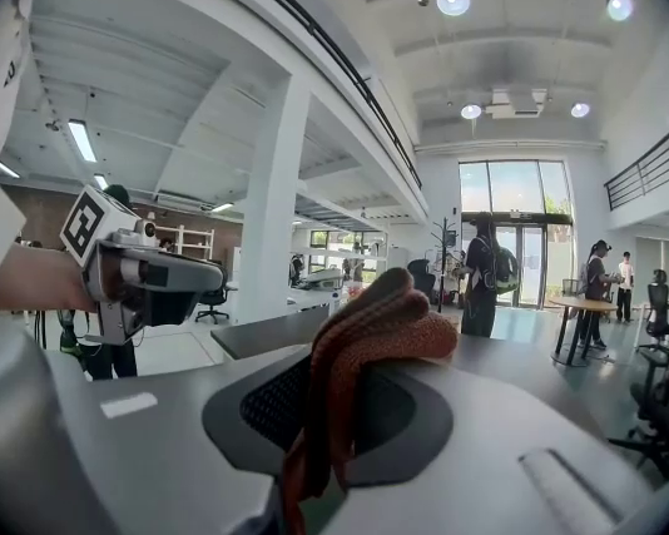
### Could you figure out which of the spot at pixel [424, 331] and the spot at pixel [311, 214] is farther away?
The spot at pixel [311, 214].

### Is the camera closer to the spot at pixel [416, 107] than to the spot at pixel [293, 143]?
No.

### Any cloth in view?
Yes.

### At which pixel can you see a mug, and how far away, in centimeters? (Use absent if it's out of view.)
absent

